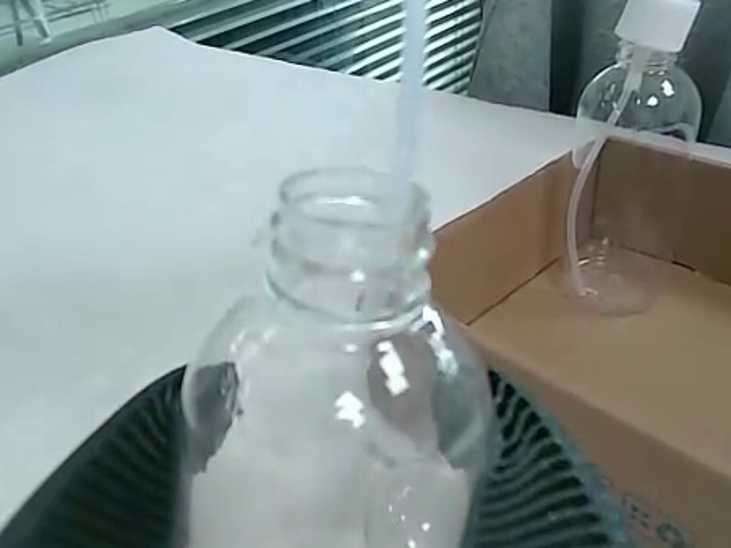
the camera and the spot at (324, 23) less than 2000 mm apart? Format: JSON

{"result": true}

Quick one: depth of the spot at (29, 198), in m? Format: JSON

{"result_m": 0.444}

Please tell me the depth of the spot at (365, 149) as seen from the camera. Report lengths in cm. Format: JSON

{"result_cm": 47.6}

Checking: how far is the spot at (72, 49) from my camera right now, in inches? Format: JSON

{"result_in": 26.3}

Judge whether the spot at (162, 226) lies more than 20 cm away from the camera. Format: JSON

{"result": true}

